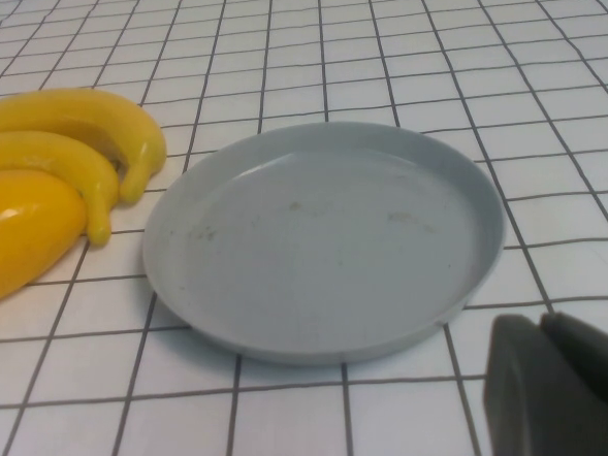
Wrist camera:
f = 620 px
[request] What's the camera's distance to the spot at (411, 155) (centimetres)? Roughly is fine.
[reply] 39 cm.
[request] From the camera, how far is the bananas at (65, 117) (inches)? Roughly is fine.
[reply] 17 in.
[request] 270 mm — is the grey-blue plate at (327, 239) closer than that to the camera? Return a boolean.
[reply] False
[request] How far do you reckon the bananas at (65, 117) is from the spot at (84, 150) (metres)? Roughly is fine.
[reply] 0.05 m.
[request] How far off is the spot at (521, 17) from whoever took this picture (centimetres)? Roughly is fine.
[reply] 55 cm.
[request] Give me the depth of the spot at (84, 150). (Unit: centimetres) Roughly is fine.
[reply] 40 cm.
